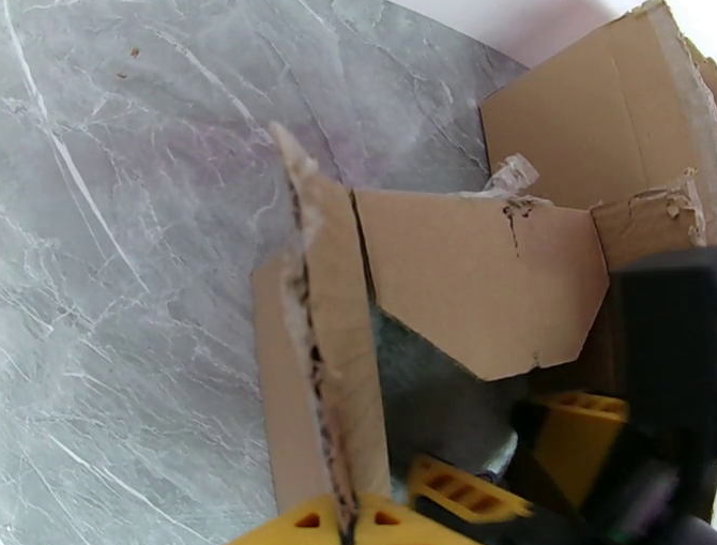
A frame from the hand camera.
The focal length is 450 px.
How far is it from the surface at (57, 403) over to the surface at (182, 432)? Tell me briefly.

The real-world distance between the surface at (57, 403) and the surface at (182, 432) is approximately 83mm.

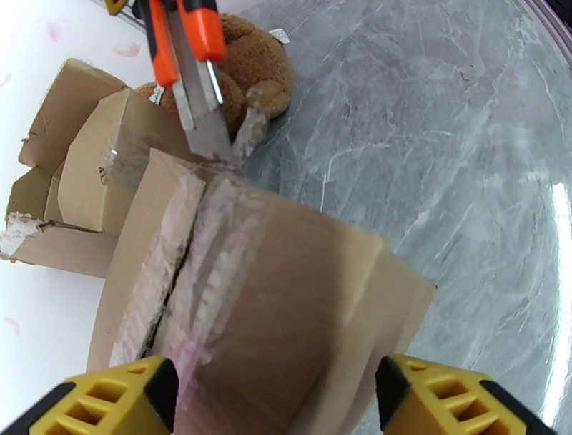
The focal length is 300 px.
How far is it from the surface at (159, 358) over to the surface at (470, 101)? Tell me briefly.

The real-world distance between the surface at (159, 358) and the surface at (470, 101) is approximately 291mm.

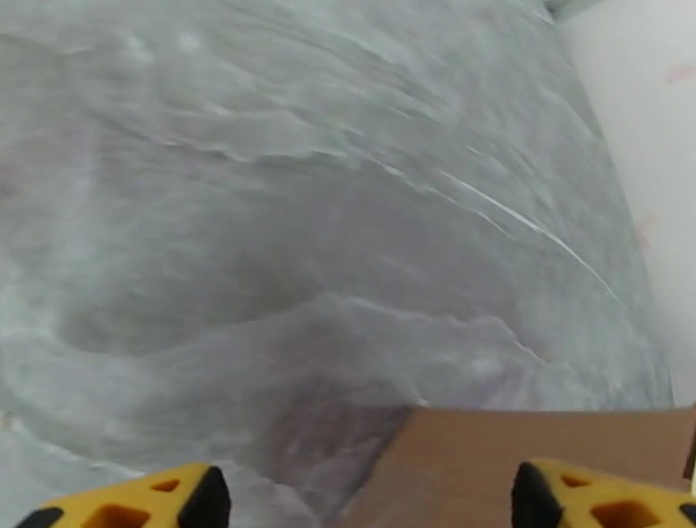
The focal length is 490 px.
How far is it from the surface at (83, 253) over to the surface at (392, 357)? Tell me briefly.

The real-world distance between the surface at (83, 253) and the surface at (392, 357) is approximately 171mm.

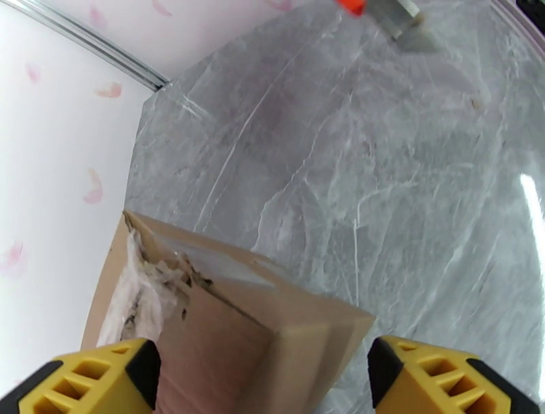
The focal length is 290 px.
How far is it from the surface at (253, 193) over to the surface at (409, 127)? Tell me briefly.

The real-world distance between the surface at (253, 193) and the surface at (409, 127) is approximately 185mm.

